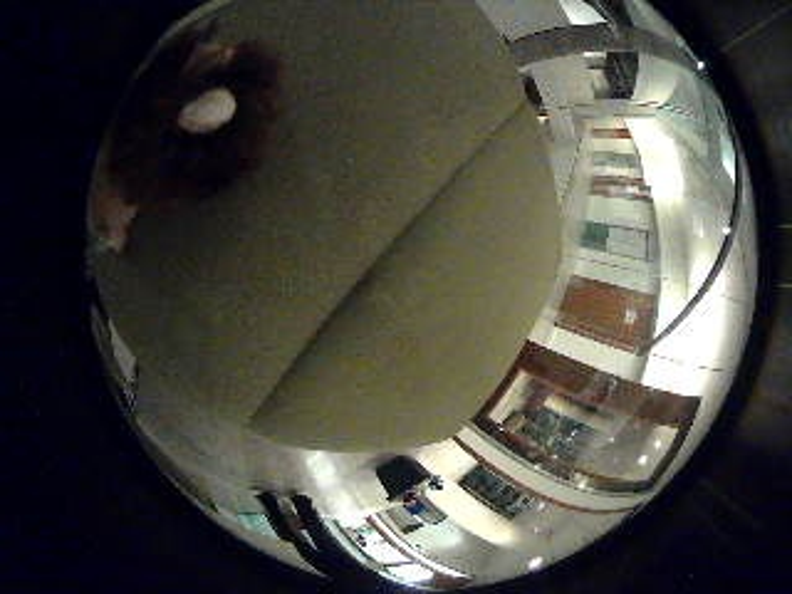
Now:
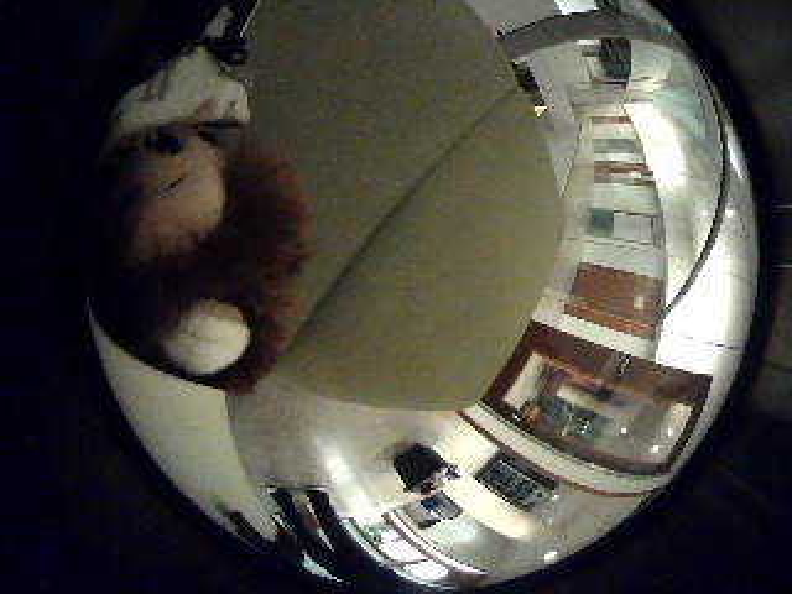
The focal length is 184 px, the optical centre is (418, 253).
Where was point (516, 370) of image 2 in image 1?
[502, 392]
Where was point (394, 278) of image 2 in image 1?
[355, 358]
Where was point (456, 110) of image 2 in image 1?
[448, 136]
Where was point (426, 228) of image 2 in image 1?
[396, 301]
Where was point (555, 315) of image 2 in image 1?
[544, 333]
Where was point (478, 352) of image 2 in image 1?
[457, 398]
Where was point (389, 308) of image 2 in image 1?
[352, 384]
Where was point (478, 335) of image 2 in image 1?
[458, 385]
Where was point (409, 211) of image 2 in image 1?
[372, 285]
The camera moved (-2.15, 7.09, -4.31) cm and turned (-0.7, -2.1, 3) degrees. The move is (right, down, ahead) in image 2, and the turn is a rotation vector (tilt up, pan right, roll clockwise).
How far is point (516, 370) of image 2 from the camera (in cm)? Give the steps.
In image 1: (502, 392)
Lens distortion: too large to triangulate
Depth: about 108.7 cm
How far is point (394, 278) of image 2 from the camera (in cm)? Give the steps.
In image 1: (355, 358)
Lens distortion: too large to triangulate
Depth: about 19.7 cm
